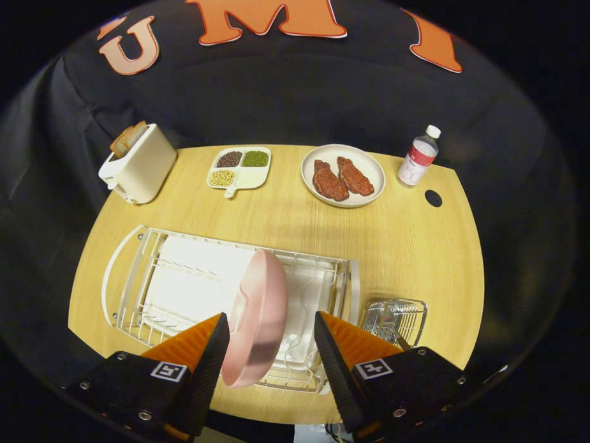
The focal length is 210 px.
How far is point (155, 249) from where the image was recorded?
36.8 centimetres

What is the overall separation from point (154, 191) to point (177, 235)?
0.19m

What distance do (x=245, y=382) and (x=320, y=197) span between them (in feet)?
1.22

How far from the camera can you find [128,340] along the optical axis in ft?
0.88

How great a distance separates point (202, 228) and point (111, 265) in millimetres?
277

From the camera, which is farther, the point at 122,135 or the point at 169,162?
the point at 169,162

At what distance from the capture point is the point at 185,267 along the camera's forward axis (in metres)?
0.35

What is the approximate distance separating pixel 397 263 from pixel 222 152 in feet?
1.69

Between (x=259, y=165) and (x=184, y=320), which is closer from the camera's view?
(x=184, y=320)

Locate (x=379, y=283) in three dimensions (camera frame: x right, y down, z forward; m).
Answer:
(0.155, 0.124, 0.338)

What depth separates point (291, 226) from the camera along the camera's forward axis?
1.324ft

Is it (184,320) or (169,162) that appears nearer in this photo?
(184,320)

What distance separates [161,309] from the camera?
30.7cm

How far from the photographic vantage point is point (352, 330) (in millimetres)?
108

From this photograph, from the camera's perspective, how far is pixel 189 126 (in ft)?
1.85

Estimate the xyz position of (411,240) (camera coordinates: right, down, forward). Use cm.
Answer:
(23.9, 4.1, 37.9)

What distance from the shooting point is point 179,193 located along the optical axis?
0.46 meters
